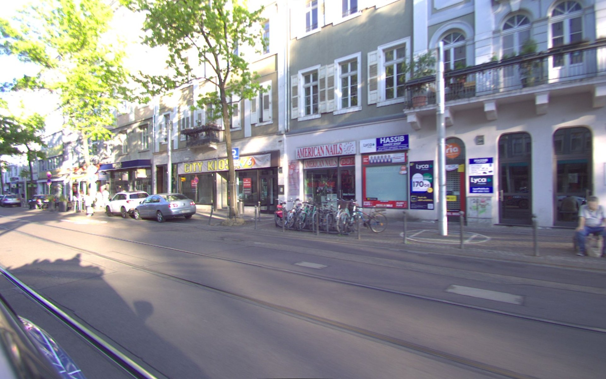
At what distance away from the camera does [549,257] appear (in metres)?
6.92

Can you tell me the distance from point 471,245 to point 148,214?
50.4ft

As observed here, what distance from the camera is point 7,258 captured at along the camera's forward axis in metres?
7.45

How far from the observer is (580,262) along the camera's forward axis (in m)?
6.54

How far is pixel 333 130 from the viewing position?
15711mm

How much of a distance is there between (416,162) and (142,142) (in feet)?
81.8

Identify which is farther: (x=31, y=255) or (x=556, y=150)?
(x=556, y=150)

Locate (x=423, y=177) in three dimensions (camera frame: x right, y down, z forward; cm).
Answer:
(518, -42, 1302)

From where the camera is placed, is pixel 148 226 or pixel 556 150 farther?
pixel 148 226

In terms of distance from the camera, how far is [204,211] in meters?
22.0

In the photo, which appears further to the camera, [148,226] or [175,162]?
[175,162]

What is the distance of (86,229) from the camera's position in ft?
44.4

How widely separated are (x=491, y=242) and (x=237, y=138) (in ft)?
50.9

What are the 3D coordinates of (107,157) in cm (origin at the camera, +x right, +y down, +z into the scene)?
(-2030, -325, 3346)

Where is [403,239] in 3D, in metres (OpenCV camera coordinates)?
(3.22, 1.53, 9.66)

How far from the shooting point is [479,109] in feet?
38.6

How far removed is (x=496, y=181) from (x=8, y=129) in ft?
144

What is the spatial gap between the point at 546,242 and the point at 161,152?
84.4 ft

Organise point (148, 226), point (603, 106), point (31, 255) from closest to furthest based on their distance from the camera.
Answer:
point (31, 255), point (603, 106), point (148, 226)

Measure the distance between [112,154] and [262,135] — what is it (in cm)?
2157

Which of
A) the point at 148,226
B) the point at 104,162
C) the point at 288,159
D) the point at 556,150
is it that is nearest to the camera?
the point at 556,150

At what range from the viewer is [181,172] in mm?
23700

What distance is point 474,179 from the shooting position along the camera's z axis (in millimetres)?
11872
